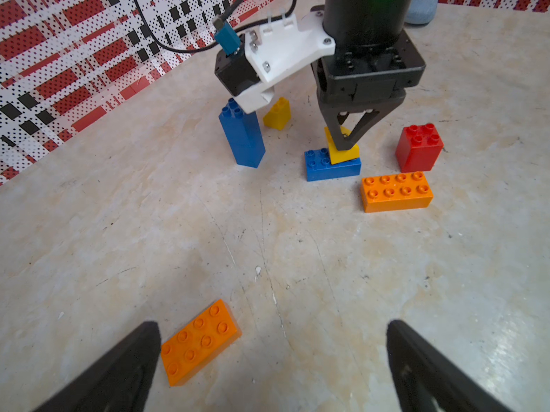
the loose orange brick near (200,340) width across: 0.033 metres
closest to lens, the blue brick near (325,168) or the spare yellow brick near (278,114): the blue brick
